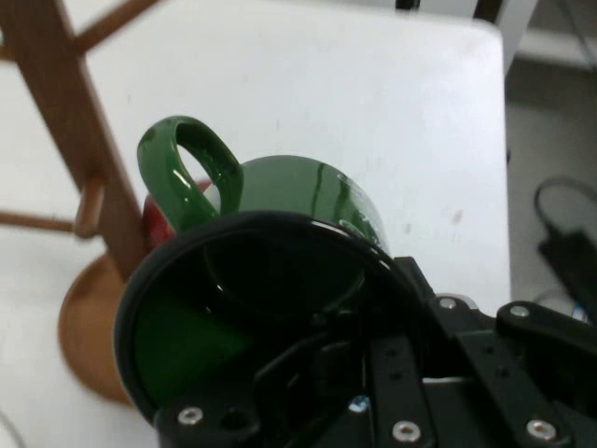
What's the depth to point [118, 432], in centimeters?
Answer:
~38.7 cm.
Less than 40 cm from the camera: is that where point [176, 23] is? Write 1 for yes and 0 for no.
Answer:
0
Camera distance of point [79, 401], in centimeters?
Answer:
~39.8 cm.
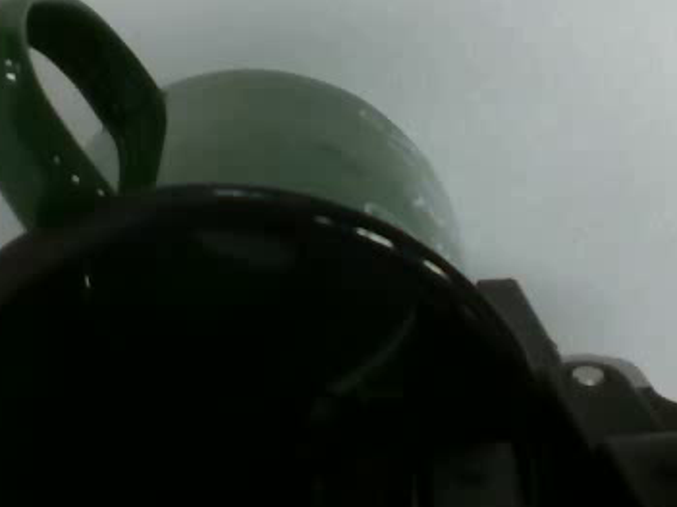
What's the depth to point [542, 187], in centimeters?
Answer:
~24.5 cm.
Less than 50 cm from the camera: is that where point [672, 394] is? Write 1 for yes and 0 for no.
Answer:
1
Camera distance of point [672, 284], in centimeters?
Answer:
~24.9 cm.
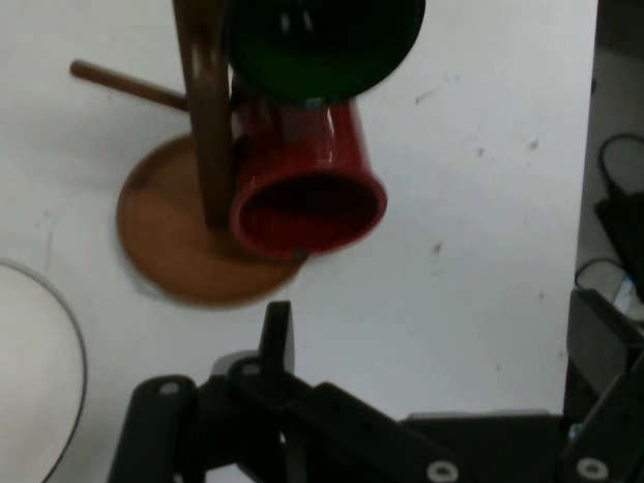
What's the depth to point [210, 319], in centimeters?
Answer:
~43.0 cm.
Less than 76 cm from the camera: is that where point [319, 343] is? Write 1 for yes and 0 for no.
Answer:
1
Camera distance of point [572, 193], in centimeters?
Answer:
~50.7 cm.
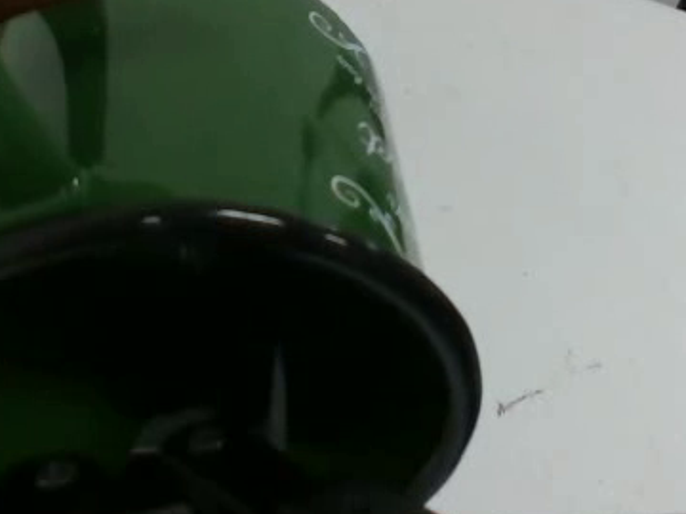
What's the depth to point [82, 107], in centimeters?
Answer:
~16.3 cm.
Less than 20 cm from the camera: is that where point [431, 69] is? Write 1 for yes and 0 for no.
Answer:
0
Camera distance of point [629, 126], in centimeters?
Answer:
~54.5 cm.
